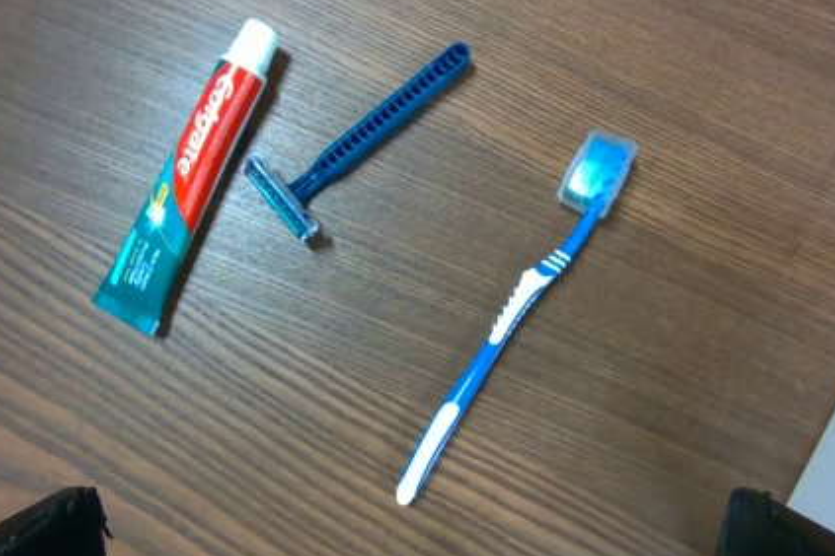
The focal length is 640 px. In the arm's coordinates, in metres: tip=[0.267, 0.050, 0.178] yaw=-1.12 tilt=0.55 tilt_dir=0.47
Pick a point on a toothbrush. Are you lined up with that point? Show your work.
Toothbrush: pixel (601, 164)
Spot straight below the gripper: (417, 411)
Error right in the image ≈ 0.078 m
Error up in the image ≈ 0.108 m
Image right, in the arm's axes = (cos(yaw), sin(yaw)) = (cos(-1.12), sin(-1.12)) = (0.436, -0.900)
Image up, in the arm's axes = (-sin(yaw), cos(yaw)) = (0.900, 0.436)
Move = error right · image right + error up · image up = 0.078 · (0.436, -0.900) + 0.108 · (0.900, 0.436) = (0.131, -0.023) m
Goal = tip + move = (0.267, 0.050) + (0.131, -0.023) = (0.398, 0.027) m
Length of the move = √(0.131² + (-0.023)²) = 0.133 m
Lined up (within 0.02 m)? 0.133 ≥ 0.02, so no
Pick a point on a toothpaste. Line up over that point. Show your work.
Toothpaste: pixel (141, 282)
Spot straight below the gripper: (417, 411)
Error right in the image ≈ -0.121 m
Error up in the image ≈ 0.054 m
Image right, in the arm's axes = (cos(yaw), sin(yaw)) = (cos(-1.12), sin(-1.12)) = (0.436, -0.900)
Image up, in the arm's axes = (-sin(yaw), cos(yaw)) = (0.900, 0.436)
Move = error right · image right + error up · image up = -0.121 · (0.436, -0.900) + 0.054 · (0.900, 0.436) = (-0.004, 0.132) m
Goal = tip + move = (0.267, 0.050) + (-0.004, 0.132) = (0.263, 0.182) m
Length of the move = √((-0.004)² + 0.132²) = 0.132 m
Already lined up (within 0.02 m)? 0.132 ≥ 0.02, so no
